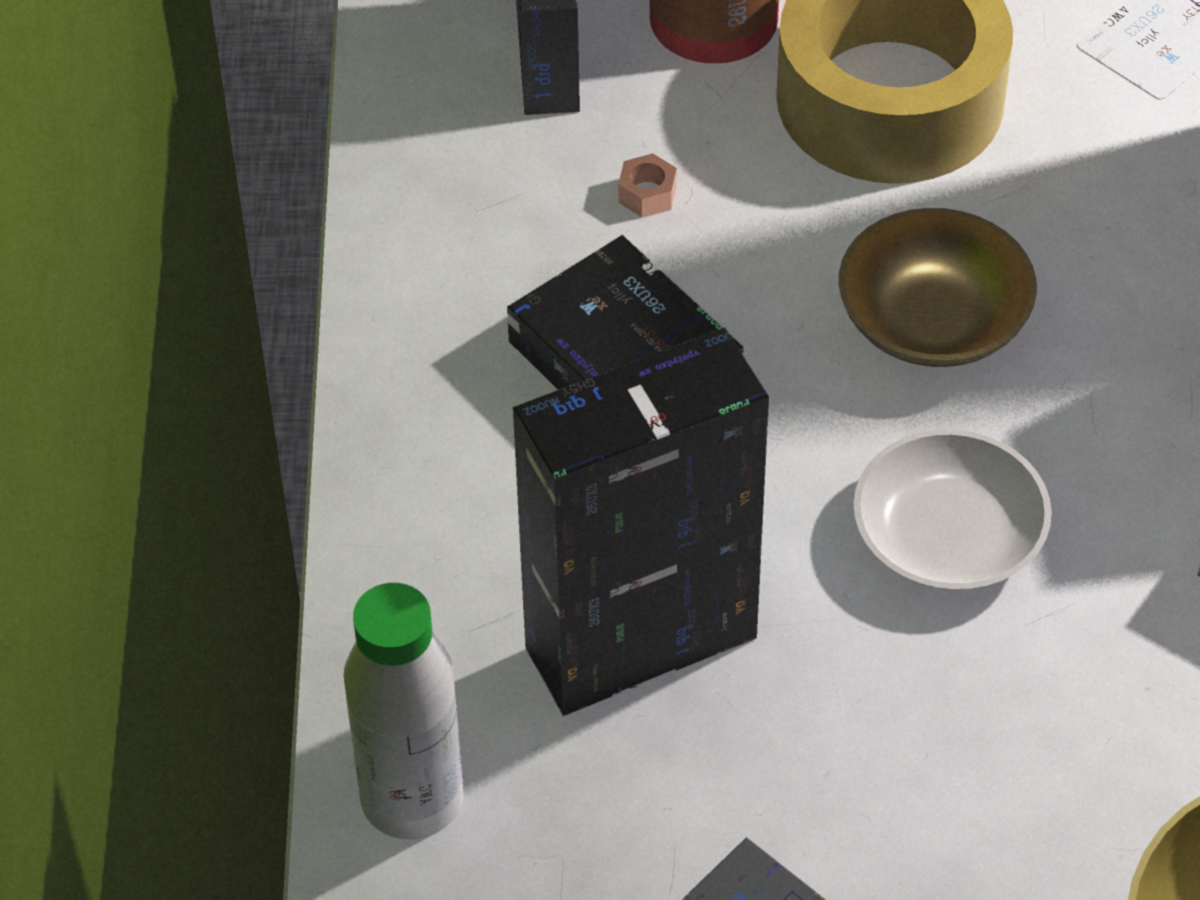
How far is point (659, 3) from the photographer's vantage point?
5.215 ft

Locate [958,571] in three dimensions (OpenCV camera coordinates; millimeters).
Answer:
(156, 53, 1412)

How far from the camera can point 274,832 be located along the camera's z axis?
210.6 centimetres

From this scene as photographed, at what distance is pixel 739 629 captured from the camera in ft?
4.541

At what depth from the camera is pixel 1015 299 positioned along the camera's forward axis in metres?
1.491

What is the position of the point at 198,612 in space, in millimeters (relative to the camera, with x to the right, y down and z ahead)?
(-215, 87, 1735)

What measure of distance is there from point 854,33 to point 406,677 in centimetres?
49.5

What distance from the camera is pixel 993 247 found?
1504mm

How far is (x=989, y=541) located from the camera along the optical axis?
1.421 meters

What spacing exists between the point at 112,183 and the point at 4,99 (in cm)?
25.8

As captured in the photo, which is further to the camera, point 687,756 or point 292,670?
point 292,670

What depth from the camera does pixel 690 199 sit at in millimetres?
1548

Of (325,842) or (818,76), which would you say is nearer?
(325,842)

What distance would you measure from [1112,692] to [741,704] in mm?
158

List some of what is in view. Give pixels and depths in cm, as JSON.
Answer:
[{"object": "bottle", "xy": [402, 715], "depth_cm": 126.4}, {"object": "bowl", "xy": [937, 286], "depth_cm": 150.9}]

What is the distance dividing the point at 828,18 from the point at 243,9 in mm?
1373

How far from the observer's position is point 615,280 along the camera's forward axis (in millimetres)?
1483

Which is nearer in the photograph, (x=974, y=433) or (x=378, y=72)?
(x=974, y=433)
